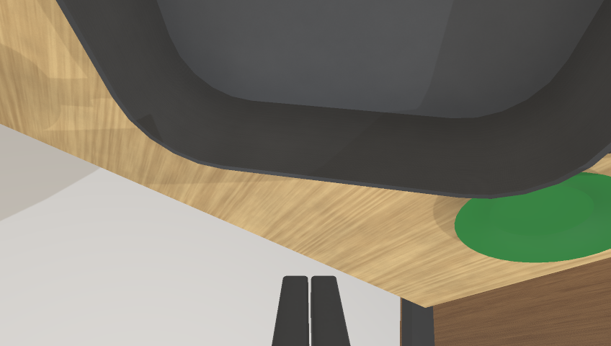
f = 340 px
1. How far is the plate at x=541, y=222 from the end of the gripper fingers? Use cm. Answer in JSON.
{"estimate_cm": 29.9}
2. Do we move right or left to line up with the point at x=331, y=190? Answer in JSON.
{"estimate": "right"}
3. Teleop here — fingers closer to the point at x=559, y=259 or the point at x=130, y=228? Answer in JSON.
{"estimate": "point at x=559, y=259"}
4. In gripper-forward terms, how far away is the point at x=331, y=190 from the tips? Use cm. Answer in JSON.
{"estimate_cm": 20.5}
